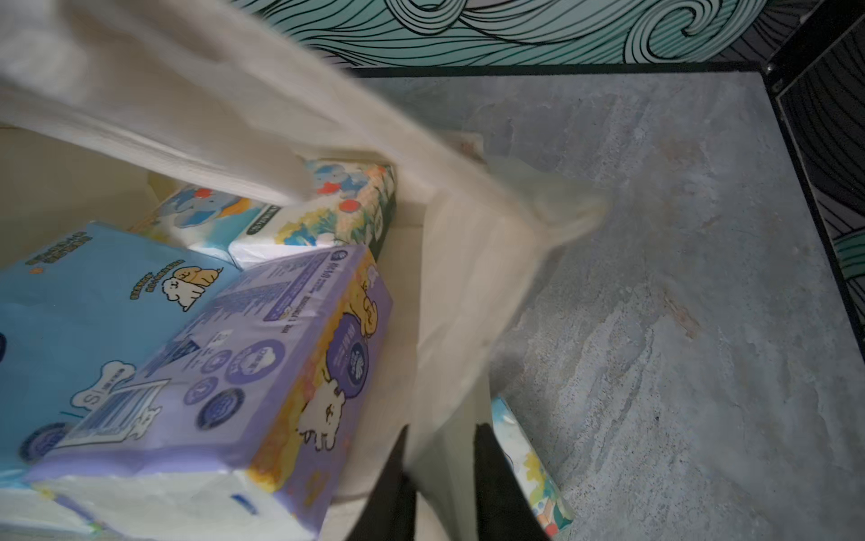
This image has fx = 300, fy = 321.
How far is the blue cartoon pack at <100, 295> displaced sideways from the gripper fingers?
Left 0.162m
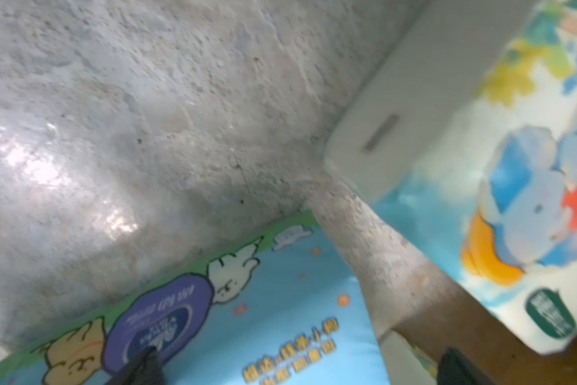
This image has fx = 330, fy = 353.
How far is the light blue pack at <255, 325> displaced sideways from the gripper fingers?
Left 0.015m
